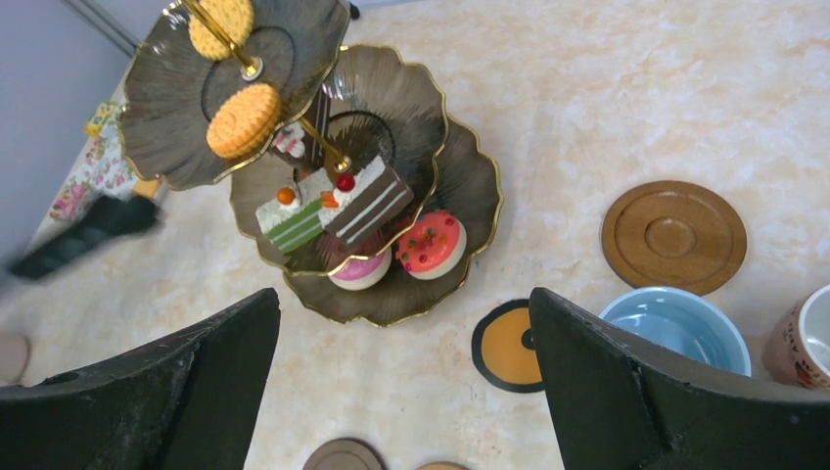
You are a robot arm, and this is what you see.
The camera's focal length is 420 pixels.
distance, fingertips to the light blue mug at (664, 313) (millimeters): 256
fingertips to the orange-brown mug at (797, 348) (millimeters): 262
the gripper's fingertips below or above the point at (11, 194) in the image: below
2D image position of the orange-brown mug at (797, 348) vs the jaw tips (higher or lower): lower
